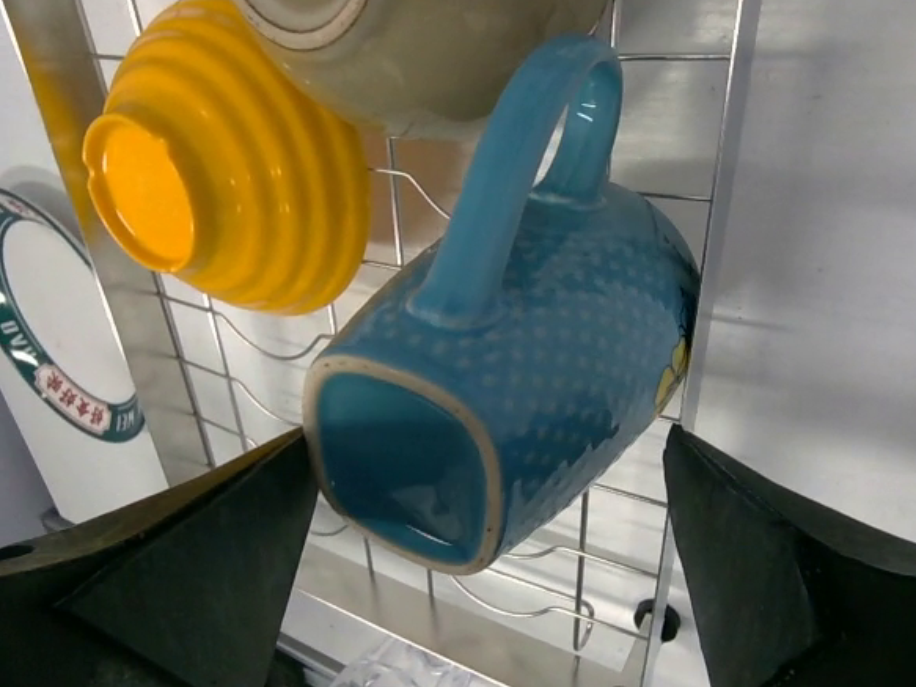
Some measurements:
What is the distance that the fingertips are from the mug at (490,381)? Reply in plain English. The distance from the fingertips to the mug at (490,381) is 1.6 in.
